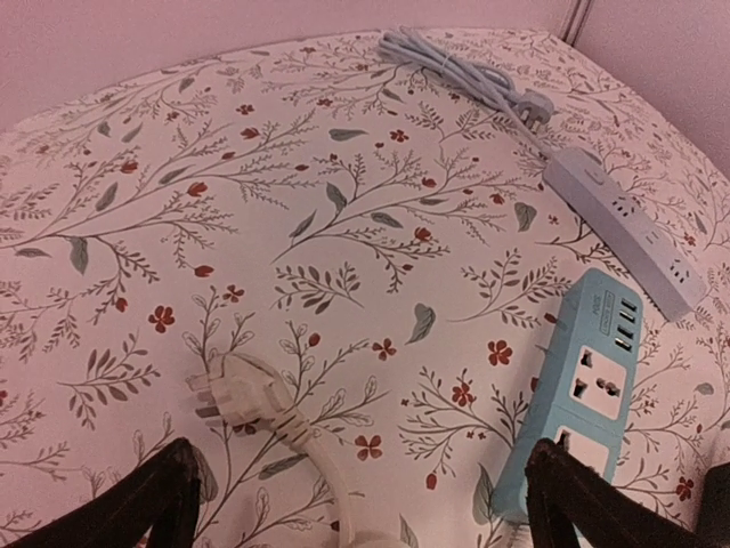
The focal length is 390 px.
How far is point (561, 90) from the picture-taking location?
43.3 centimetres

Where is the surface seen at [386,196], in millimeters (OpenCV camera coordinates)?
(18, -51, 277)

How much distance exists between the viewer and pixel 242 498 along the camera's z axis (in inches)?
6.20

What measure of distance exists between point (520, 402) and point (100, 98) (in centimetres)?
47.8

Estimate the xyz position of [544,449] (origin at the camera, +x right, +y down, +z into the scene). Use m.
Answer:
(0.047, 0.047, 0.086)

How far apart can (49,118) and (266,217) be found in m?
0.317

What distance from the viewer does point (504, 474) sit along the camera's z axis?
0.170m

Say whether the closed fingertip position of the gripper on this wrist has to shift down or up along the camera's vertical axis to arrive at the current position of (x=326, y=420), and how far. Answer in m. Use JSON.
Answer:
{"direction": "down", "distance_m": 0.024}

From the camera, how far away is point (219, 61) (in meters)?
0.383

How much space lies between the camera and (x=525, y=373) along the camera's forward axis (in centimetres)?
20.8

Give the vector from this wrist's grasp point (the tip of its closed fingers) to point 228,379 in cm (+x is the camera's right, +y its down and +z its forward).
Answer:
(-5.8, -0.4, 6.6)

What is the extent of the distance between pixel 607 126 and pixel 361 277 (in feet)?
1.287

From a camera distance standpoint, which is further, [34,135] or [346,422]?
[34,135]

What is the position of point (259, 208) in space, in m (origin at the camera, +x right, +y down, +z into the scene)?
(-0.070, -0.041, 0.259)

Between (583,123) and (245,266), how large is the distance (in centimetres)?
40.4

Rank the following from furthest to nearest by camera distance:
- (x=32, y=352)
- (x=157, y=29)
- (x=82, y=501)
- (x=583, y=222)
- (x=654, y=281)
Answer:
(x=157, y=29)
(x=583, y=222)
(x=654, y=281)
(x=32, y=352)
(x=82, y=501)

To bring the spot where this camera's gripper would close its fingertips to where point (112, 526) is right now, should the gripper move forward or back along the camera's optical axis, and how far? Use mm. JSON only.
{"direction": "back", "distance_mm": 40}

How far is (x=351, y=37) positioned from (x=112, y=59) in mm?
296

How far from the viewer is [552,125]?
1.220ft

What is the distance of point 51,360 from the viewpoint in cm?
18.0

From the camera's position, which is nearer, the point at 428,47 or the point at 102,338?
the point at 102,338

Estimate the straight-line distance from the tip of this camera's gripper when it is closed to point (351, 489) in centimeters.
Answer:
9.1

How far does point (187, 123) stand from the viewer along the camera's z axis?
31.0 centimetres

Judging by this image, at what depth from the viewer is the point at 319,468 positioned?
17.0 cm

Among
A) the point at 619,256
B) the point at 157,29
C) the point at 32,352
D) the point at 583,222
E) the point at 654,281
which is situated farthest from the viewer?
the point at 157,29

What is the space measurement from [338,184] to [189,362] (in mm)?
161

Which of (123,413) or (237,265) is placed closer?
(123,413)
